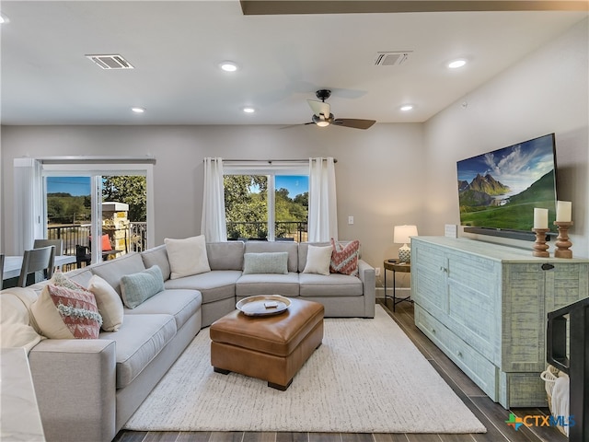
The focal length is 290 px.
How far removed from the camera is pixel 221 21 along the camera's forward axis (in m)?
1.96

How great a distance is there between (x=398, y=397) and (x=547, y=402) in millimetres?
980

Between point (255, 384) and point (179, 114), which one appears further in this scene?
point (179, 114)

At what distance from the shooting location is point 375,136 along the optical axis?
14.6 ft

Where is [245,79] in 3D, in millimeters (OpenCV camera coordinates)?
(-489, -1404, 2846)

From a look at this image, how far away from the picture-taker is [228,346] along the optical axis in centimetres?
228

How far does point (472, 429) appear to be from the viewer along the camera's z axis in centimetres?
176

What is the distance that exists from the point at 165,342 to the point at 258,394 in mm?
814

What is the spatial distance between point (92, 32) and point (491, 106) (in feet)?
11.6

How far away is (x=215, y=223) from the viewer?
14.4 feet

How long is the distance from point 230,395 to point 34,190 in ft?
15.0

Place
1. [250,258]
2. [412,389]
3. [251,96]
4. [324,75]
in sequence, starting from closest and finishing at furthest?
1. [412,389]
2. [324,75]
3. [251,96]
4. [250,258]

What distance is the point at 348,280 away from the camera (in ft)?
11.7

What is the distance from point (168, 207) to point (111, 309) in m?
2.64

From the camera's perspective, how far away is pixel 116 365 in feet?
5.56

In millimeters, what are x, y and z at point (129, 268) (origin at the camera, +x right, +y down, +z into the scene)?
(-1722, 494, 2984)

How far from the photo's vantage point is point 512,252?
2.20 meters

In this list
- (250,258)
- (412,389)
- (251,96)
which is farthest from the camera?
(250,258)

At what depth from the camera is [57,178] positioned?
4.61m

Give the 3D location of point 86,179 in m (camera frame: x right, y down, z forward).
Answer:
(-3.34, -0.67, 4.59)

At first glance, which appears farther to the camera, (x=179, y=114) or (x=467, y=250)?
(x=179, y=114)

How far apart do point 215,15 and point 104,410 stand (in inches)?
98.0
